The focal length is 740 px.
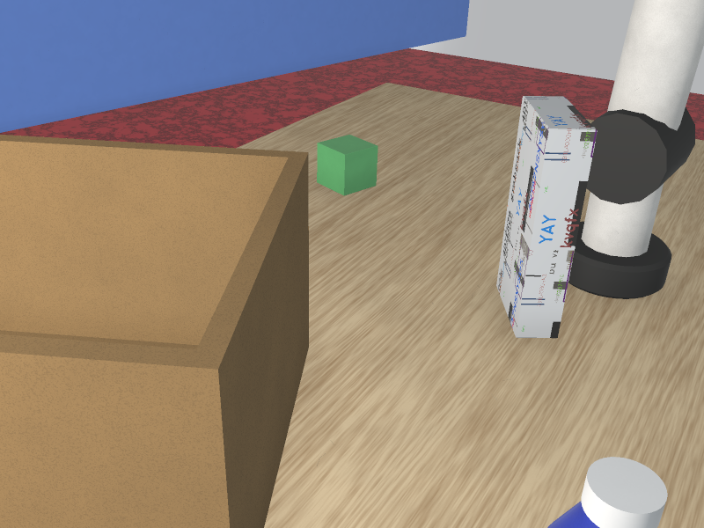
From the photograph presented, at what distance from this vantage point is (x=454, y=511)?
462mm

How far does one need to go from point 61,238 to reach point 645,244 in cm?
51.6

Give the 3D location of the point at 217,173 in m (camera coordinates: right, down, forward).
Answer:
(-0.096, -0.065, 0.532)

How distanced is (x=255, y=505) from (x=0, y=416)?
149mm

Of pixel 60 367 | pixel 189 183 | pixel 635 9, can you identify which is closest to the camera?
pixel 60 367

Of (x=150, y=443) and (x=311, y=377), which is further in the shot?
(x=311, y=377)

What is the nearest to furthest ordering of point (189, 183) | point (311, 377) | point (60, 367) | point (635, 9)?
1. point (60, 367)
2. point (189, 183)
3. point (311, 377)
4. point (635, 9)

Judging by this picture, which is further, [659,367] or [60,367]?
[659,367]

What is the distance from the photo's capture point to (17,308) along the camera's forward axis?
606 millimetres

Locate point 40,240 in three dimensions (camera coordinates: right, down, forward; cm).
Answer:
(-24.1, -1.8, 57.3)

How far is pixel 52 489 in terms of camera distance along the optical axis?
347 mm

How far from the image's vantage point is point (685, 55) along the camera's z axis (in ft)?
1.984

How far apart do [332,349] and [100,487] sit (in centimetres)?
28.8

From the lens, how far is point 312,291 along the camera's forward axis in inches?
27.26

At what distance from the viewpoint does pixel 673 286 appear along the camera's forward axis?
72.0 centimetres

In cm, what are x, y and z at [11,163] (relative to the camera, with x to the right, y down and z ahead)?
(-25.0, -7.4, 54.3)

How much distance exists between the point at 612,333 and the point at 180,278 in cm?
36.9

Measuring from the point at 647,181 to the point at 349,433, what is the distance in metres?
0.338

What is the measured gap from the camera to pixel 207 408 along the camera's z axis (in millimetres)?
315

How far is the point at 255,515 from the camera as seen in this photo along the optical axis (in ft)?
1.362

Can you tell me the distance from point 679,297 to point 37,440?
1.921ft

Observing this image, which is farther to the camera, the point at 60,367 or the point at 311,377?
the point at 311,377

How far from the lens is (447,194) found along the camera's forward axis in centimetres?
90.3
